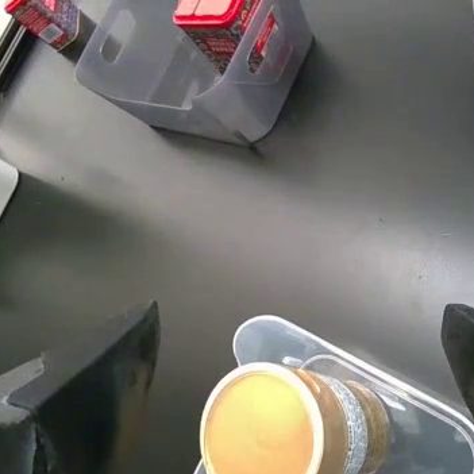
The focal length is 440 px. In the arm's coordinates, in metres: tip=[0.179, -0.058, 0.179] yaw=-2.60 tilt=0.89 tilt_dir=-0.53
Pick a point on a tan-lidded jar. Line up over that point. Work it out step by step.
Tan-lidded jar: pixel (293, 427)
Where the gripper would land: (435, 385)
Offset right in the image ≈ -0.034 m
Offset up in the image ≈ -0.023 m
Image right, in the arm's axes = (cos(yaw), sin(yaw)) = (cos(-2.60), sin(-2.60)) = (-0.857, -0.516)
Image up, in the arm's axes = (-sin(yaw), cos(yaw)) = (0.516, -0.857)
Move = offset right × image right + offset up × image up = -0.034 × (-0.857, -0.516) + (-0.023) × (0.516, -0.857) = (0.017, 0.037) m
Target = tip + move = (0.179, -0.058) + (0.017, 0.037) = (0.196, -0.021) m
Distance to move = √(0.017² + 0.037²) = 0.041 m
Already lined up (within 0.02 m)? 0.041 ≥ 0.02, so no
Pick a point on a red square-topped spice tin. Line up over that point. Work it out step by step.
Red square-topped spice tin: pixel (212, 20)
Where the gripper would land: (435, 385)
Offset right in the image ≈ -0.110 m
Offset up in the image ≈ 0.268 m
Image right, in the arm's axes = (cos(yaw), sin(yaw)) = (cos(-2.60), sin(-2.60)) = (-0.857, -0.516)
Image up, in the arm's axes = (-sin(yaw), cos(yaw)) = (0.516, -0.857)
Move = offset right × image right + offset up × image up = -0.110 × (-0.857, -0.516) + 0.268 × (0.516, -0.857) = (0.233, -0.173) m
Target = tip + move = (0.179, -0.058) + (0.233, -0.173) = (0.412, -0.231) m
Distance to move = √(0.233² + (-0.173)²) = 0.290 m
Already lined up (within 0.02 m)? 0.290 ≥ 0.02, so no
